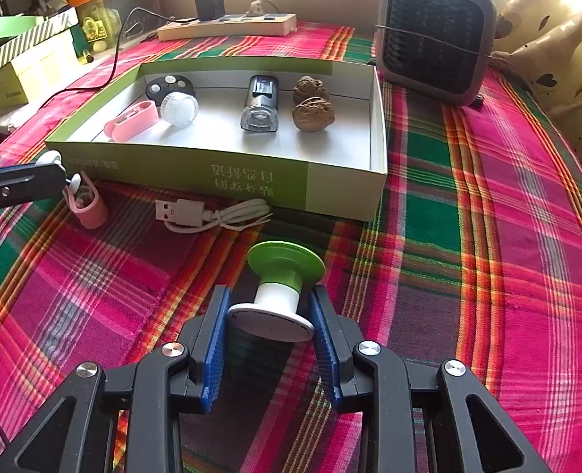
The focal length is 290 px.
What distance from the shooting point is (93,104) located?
0.195m

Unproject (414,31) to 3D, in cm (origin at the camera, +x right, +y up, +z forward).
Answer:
(12.1, 18.8, 20.4)

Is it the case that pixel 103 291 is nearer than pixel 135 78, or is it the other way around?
pixel 103 291

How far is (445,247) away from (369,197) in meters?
0.055

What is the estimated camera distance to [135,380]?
0.062 meters

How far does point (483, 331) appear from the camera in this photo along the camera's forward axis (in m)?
0.118

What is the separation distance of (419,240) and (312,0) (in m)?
0.549

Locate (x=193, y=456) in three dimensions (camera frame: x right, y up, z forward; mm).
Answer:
(-37, -90, 87)

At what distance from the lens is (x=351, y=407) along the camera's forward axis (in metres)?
0.069

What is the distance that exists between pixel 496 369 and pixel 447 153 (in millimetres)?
160

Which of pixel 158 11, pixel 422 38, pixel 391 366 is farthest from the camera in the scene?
pixel 158 11

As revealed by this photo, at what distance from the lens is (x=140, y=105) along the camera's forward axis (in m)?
0.210

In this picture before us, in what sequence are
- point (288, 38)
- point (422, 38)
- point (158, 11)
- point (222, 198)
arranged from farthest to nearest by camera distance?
point (158, 11) > point (288, 38) > point (422, 38) > point (222, 198)

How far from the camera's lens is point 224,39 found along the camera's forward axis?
37.7 centimetres

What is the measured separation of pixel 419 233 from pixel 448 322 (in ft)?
0.173

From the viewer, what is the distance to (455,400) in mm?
57

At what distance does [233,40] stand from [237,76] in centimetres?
20.8

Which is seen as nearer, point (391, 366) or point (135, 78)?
point (391, 366)

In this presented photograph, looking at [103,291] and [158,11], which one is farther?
[158,11]

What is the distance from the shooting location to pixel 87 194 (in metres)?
0.154

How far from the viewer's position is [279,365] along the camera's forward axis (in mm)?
113

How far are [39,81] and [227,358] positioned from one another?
58.1 centimetres

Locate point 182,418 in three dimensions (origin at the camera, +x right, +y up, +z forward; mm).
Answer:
(-43, -76, 97)
